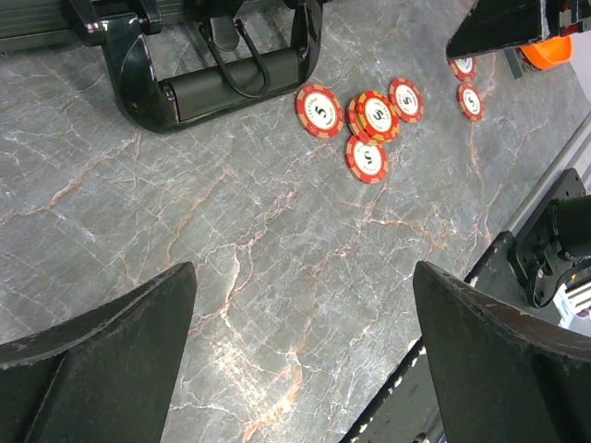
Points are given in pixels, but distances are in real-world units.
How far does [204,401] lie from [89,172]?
0.422 ft

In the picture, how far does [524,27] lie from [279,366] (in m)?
0.278

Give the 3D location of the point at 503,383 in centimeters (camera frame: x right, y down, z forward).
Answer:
(4.3, 3.3, 8.0)

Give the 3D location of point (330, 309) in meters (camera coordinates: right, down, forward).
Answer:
(0.022, 0.057, 0.256)

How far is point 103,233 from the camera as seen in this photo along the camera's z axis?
19.5 centimetres

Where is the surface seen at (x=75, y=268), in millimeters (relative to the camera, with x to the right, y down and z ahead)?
(-101, 22, 186)

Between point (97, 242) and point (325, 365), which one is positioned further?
point (325, 365)

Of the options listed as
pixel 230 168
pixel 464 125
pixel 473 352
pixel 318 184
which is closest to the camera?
pixel 473 352

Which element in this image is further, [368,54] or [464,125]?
[464,125]

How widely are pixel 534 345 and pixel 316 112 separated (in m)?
0.231

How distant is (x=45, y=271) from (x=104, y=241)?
0.027m

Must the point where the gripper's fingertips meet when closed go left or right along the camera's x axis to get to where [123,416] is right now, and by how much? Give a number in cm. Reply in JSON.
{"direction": "left", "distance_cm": 4.3}

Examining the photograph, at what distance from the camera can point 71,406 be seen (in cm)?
7.2

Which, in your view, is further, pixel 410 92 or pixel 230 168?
pixel 410 92

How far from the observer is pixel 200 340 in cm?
21.0

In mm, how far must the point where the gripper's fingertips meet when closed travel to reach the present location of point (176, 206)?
99

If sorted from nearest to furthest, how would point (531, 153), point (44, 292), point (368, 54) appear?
point (44, 292) < point (368, 54) < point (531, 153)

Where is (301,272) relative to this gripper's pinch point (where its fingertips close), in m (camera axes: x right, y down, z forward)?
(0.001, 0.013, 0.101)

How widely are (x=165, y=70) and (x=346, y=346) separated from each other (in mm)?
200

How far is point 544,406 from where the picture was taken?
6.6 centimetres

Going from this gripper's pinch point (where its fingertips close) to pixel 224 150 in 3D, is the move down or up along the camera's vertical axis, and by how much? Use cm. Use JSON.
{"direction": "up", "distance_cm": 6.1}

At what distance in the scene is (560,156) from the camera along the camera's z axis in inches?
18.96

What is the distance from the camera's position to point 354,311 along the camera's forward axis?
26.6cm

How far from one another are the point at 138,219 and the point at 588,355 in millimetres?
192

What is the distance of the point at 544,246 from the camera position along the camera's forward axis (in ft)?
1.267

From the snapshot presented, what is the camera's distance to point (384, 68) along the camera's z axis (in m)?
0.331

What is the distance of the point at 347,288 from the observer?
0.266 metres
